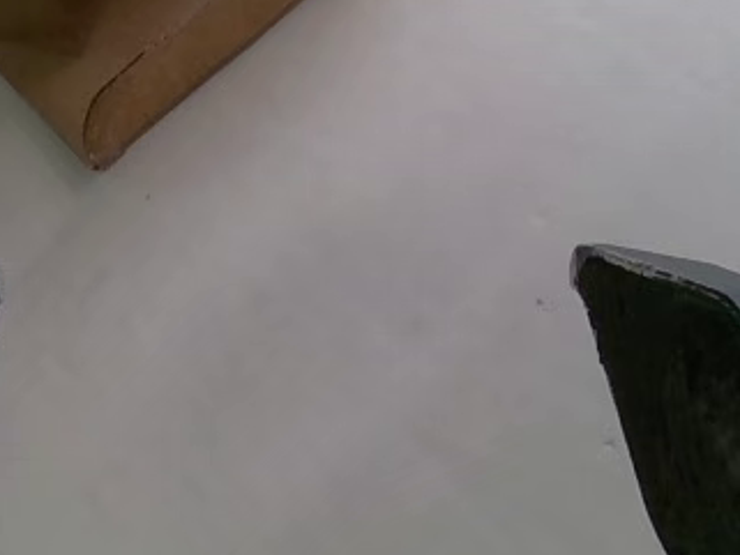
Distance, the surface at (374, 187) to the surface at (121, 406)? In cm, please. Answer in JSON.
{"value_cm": 6.2}

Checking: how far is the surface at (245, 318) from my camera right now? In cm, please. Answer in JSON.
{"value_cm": 16.2}

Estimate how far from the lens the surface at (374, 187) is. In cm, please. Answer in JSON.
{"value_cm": 17.2}

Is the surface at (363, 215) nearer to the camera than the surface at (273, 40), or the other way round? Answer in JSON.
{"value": "surface at (363, 215)"}

